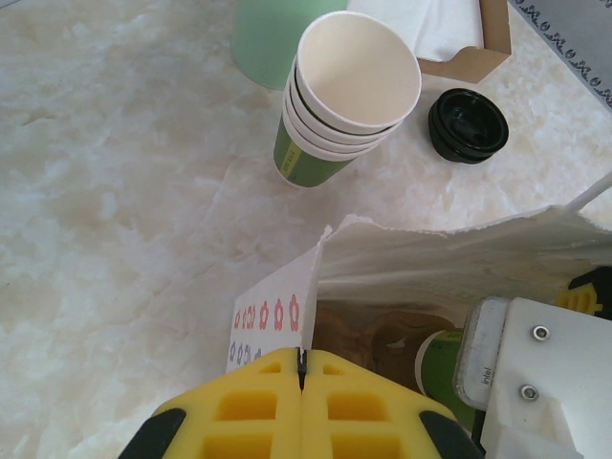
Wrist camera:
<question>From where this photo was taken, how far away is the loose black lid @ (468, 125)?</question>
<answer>Roughly 17.2 inches.</answer>
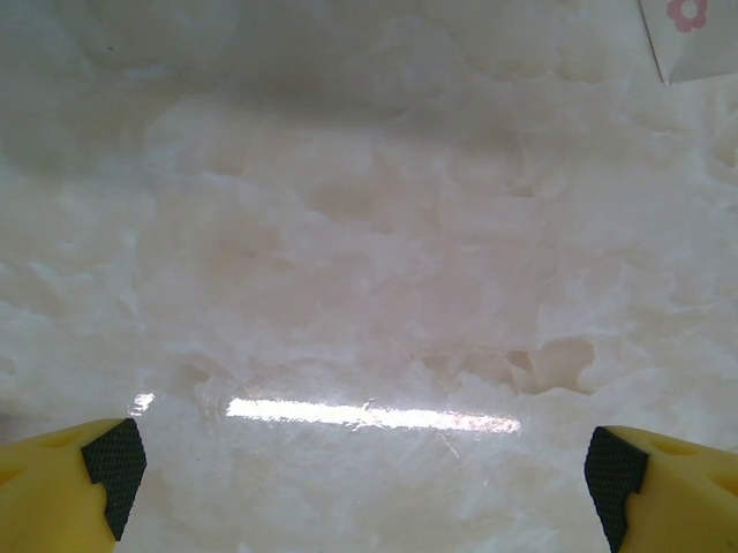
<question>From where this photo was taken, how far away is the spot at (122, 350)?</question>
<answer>Roughly 6.6 inches.</answer>
